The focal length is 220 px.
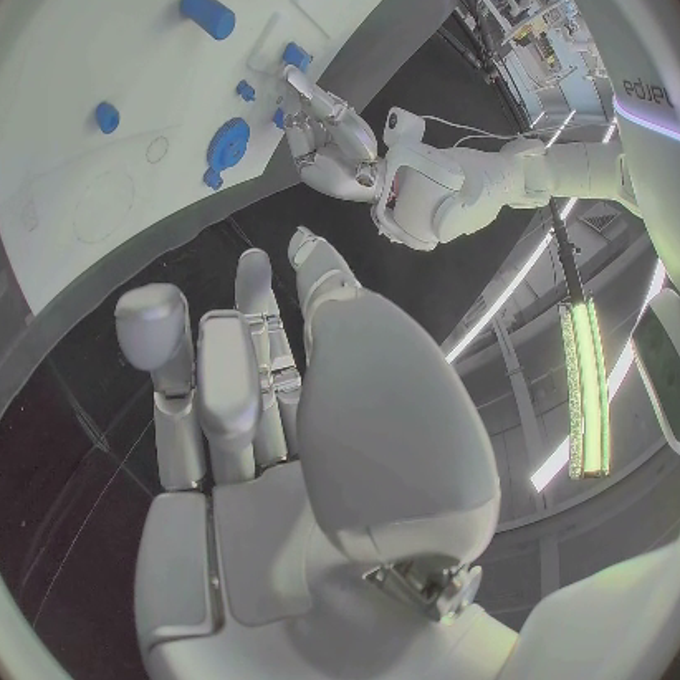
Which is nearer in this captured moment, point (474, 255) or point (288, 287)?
point (288, 287)

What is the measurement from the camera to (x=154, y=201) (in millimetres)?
169

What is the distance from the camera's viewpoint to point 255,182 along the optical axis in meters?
0.384

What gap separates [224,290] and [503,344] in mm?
2758

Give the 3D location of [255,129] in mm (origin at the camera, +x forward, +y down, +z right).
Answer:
(243, -235, -116)

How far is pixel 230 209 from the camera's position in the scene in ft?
1.237

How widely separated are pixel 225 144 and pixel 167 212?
98 millimetres

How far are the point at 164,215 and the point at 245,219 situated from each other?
68.2cm

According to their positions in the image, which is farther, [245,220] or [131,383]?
[245,220]

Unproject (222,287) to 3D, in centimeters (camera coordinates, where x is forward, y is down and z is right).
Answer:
(73.7, -15.3, -42.9)

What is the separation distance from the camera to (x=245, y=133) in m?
0.210

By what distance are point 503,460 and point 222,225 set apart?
3.156 m

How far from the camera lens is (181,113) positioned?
0.394 feet

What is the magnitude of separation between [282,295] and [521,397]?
2.439m

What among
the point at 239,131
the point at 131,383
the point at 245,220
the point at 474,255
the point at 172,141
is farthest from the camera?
the point at 474,255

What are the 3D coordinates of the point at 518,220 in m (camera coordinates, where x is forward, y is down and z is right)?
(1.146, -0.622, 1.218)

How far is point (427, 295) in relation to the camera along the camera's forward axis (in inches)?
48.55

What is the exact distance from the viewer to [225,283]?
745 millimetres

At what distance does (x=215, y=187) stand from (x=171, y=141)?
98mm

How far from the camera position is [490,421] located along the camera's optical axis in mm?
2334

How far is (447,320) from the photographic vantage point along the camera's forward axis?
129.2 cm

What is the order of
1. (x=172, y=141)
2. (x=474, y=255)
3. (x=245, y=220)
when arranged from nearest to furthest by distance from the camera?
(x=172, y=141) → (x=245, y=220) → (x=474, y=255)

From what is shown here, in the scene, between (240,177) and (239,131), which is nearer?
(239,131)
